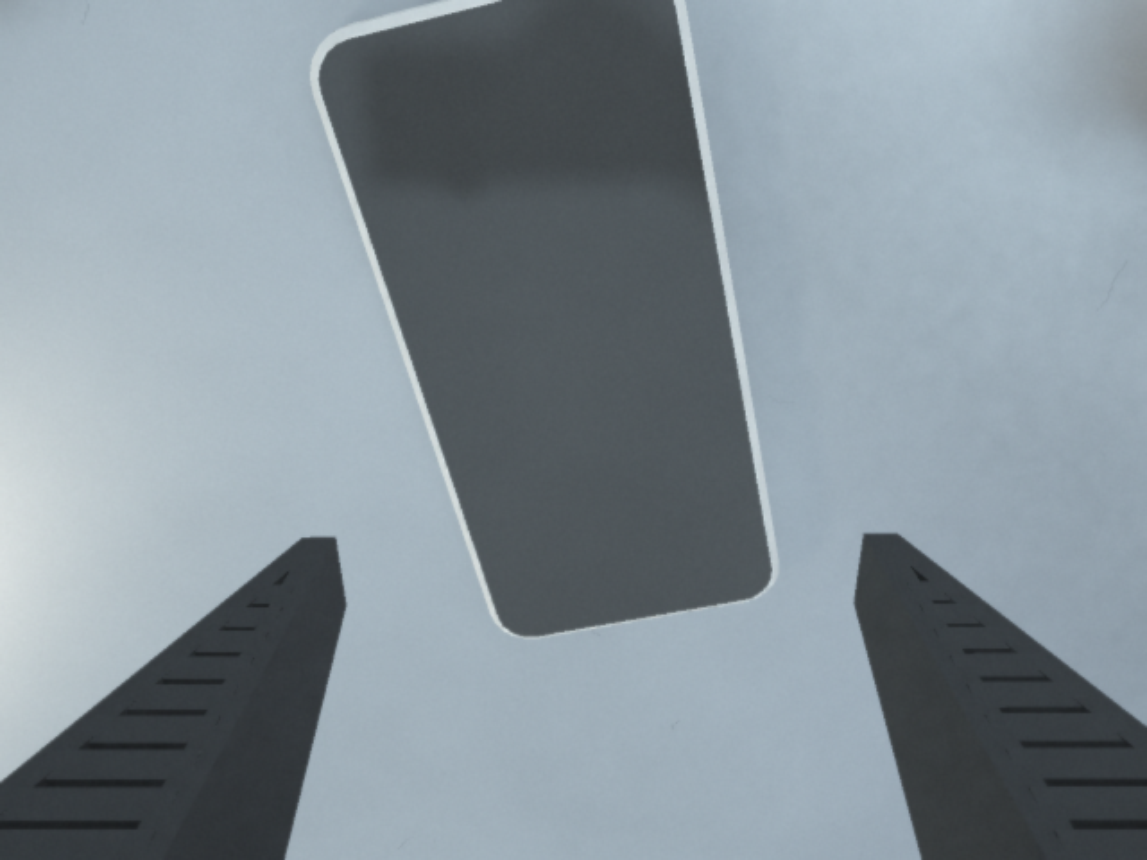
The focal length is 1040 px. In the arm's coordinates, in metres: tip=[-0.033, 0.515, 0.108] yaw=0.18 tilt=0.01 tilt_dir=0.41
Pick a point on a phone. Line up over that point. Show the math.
Phone: at (560, 298)
Going straight down, the gripper lands at: (591, 299)
Gap right in the picture ≈ -0.007 m
Gap up in the picture ≈ 0.000 m
Picture right, in the arm's axes = (cos(yaw), sin(yaw)) = (cos(0.18), sin(0.18)) = (0.984, 0.179)
Picture up, in the arm's axes = (-sin(yaw), cos(yaw)) = (-0.179, 0.984)
Move = gap right × picture right + gap up × picture up = -0.007 × (0.984, 0.179) + 0.000 × (-0.179, 0.984) = (-0.007, -0.001) m
New position = tip + move = (-0.033, 0.515) + (-0.007, -0.001) = (-0.040, 0.514) m
Length of the move = √((-0.007)² + (-0.001)²) = 0.007 m
Already lined up (within 0.02 m)? 0.007 < 0.02, so yes
